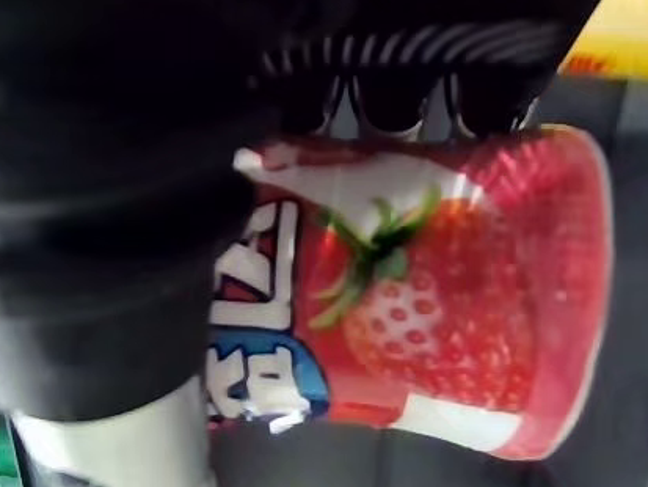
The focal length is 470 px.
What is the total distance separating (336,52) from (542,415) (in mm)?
75

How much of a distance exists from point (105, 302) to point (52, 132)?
0.064 ft

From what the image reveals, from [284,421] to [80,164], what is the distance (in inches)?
2.61

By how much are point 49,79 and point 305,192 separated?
0.054 metres

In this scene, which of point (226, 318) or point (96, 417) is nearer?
point (96, 417)

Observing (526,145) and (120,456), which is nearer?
(120,456)

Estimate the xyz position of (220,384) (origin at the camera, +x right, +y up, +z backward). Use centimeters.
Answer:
(-2.0, -2.7, -8.9)

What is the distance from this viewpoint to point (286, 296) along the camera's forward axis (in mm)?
91

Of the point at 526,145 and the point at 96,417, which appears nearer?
the point at 96,417

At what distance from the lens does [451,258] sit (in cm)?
9.0

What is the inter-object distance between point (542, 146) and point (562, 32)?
0.059ft

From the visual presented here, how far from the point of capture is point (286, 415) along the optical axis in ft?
0.304

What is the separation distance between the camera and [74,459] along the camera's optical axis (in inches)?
2.60

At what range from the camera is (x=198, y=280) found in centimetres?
6.3

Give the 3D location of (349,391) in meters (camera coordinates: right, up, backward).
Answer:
(0.005, -0.029, -0.091)

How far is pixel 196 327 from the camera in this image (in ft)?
0.221

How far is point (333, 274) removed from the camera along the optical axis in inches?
3.60

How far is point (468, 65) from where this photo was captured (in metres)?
0.090

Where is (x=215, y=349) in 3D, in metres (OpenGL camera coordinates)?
(-0.021, -0.020, -0.089)

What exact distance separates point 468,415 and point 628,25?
27.6 cm

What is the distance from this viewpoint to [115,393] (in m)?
0.063
